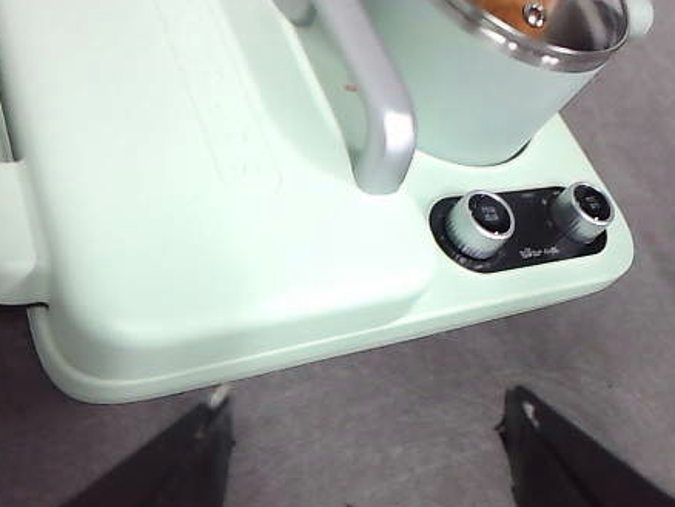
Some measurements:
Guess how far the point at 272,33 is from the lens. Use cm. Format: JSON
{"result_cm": 36.1}
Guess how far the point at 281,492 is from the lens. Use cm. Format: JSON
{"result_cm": 32.5}
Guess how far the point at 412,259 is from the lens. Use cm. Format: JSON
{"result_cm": 31.7}
